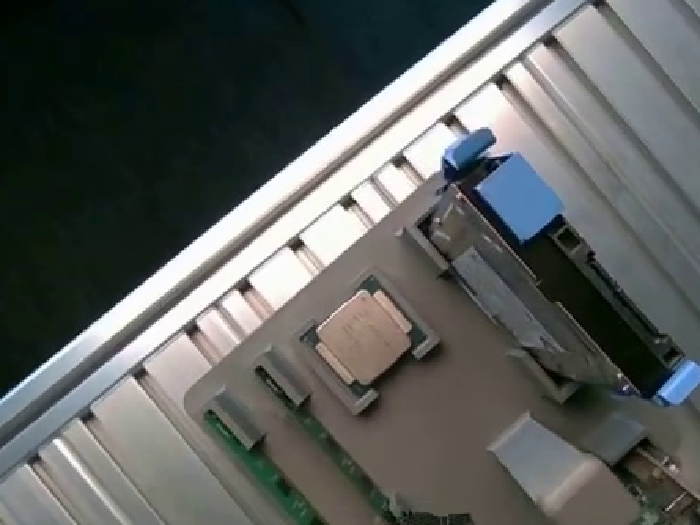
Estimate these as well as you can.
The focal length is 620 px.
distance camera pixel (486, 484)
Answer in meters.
around 0.347 m
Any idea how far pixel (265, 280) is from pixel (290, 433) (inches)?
around 3.6 in
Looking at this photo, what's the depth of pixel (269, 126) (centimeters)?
around 124.9 cm
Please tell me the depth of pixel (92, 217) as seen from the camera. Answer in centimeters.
around 125.2 cm
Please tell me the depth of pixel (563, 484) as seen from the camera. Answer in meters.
around 0.217 m
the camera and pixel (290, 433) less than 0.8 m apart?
yes
